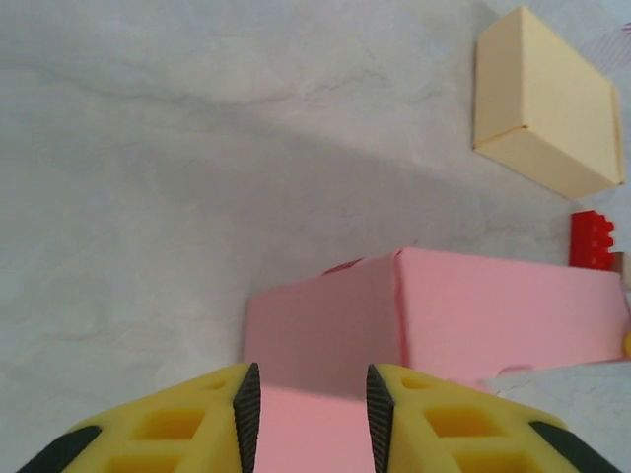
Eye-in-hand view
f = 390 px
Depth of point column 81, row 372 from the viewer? Somewhere near 152 mm.
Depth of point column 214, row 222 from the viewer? Somewhere near 189 mm.
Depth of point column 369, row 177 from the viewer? Somewhere near 244 mm.
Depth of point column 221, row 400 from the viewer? Somewhere near 70 mm.
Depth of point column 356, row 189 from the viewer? Somewhere near 237 mm.
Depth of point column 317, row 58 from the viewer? Somewhere near 236 mm.
